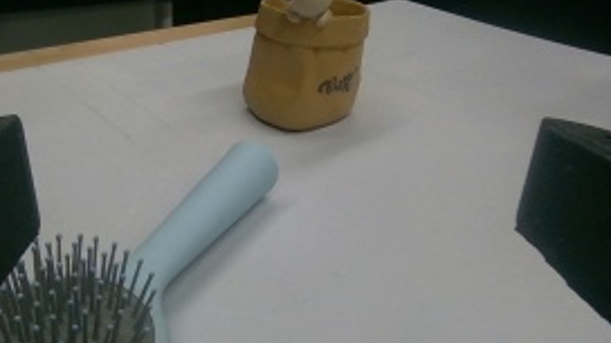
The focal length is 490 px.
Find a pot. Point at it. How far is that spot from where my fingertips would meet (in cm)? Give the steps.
Where the fingertips would meet: pixel (276, 143), depth ≈ 10.8 cm
Pot: pixel (306, 61), depth ≈ 31.0 cm
Forward = object depth - fingertip depth = 31.0 - 10.8 = 20.2 cm
Right of the fingertips ≈ 2.8 cm
Down from the fingertips ≈ -6.1 cm
Total distance = √(forward² + right² + down²) = √(20.2² + 2.8² + (-6.1)²) = 21.3 cm
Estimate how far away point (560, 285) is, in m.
0.223
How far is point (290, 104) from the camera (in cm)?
32.2
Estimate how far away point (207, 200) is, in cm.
22.3
